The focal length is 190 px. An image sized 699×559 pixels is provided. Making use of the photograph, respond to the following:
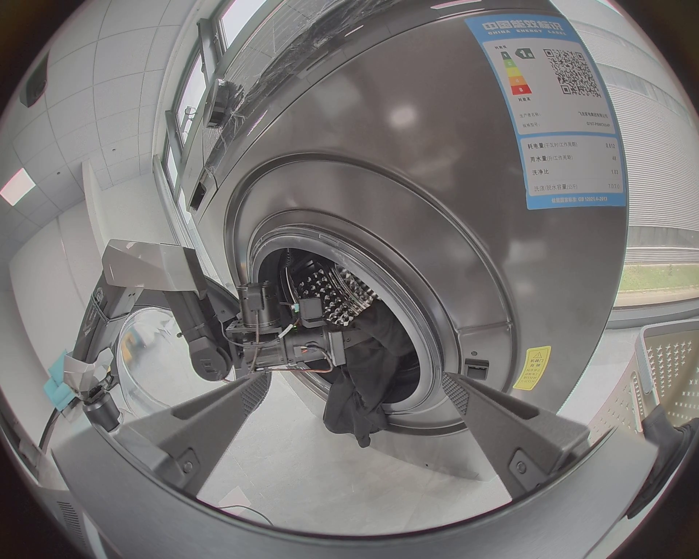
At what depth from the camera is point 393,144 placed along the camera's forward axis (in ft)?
0.307

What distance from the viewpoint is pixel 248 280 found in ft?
1.041

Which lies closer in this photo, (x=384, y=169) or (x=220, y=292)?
(x=384, y=169)

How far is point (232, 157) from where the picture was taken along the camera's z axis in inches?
6.64

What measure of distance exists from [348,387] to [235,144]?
1.281 feet

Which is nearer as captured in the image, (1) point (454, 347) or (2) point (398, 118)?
(2) point (398, 118)

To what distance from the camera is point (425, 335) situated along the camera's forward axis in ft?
0.513

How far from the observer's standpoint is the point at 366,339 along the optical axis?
270 mm

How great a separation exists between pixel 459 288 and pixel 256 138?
0.705 ft

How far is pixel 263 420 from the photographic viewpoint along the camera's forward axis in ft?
2.035

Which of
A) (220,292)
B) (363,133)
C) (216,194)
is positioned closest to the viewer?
(363,133)

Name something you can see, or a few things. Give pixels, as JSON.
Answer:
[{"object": "hanging garment", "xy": [361, 407]}]

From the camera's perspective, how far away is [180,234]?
226.9 cm

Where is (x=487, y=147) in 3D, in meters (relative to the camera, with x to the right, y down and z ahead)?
(0.068, -0.065, 0.069)

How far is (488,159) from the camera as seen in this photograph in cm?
7.1

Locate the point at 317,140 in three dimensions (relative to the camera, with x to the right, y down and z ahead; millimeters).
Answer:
(-23, -99, 115)

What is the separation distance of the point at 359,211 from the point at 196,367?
0.938 feet

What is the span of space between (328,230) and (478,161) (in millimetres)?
125
